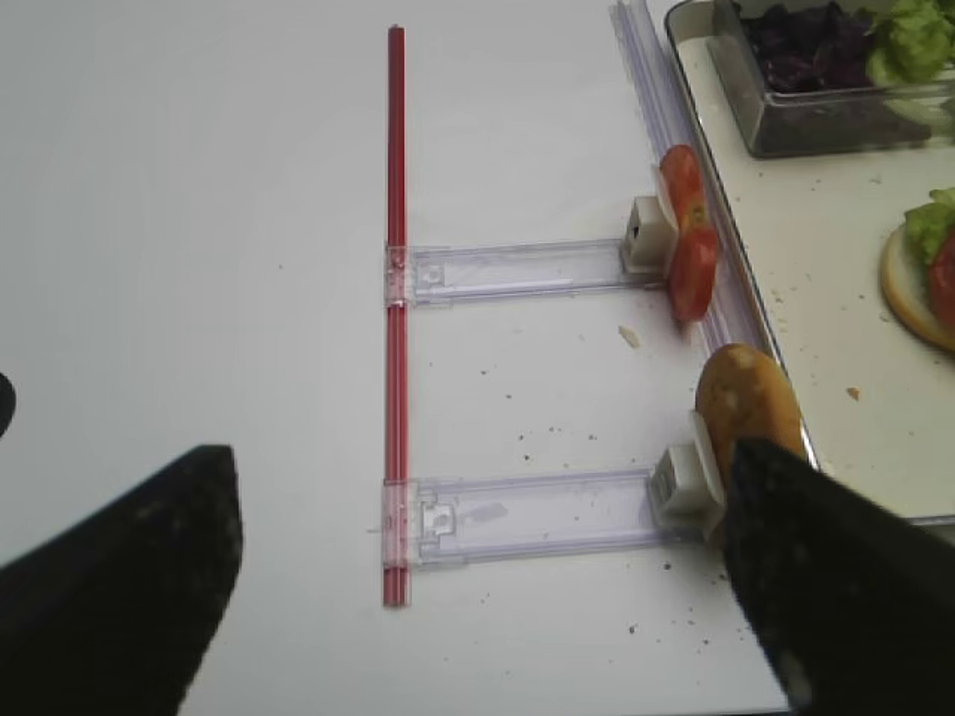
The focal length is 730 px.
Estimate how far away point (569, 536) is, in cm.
32.7
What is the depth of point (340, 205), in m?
0.441
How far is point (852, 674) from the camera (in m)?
0.084
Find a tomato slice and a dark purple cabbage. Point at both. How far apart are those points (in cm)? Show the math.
Tomato slice: at (697, 249), depth ~ 34.6 cm
Dark purple cabbage: at (811, 51), depth ~ 47.2 cm
Difference across the image ~ 17.7 cm
Depth difference = 47.2 - 34.6 = 12.6 cm
Distance = sqrt(difference across the image**2 + depth difference**2) = sqrt(17.7**2 + 12.6**2) = 21.7 cm
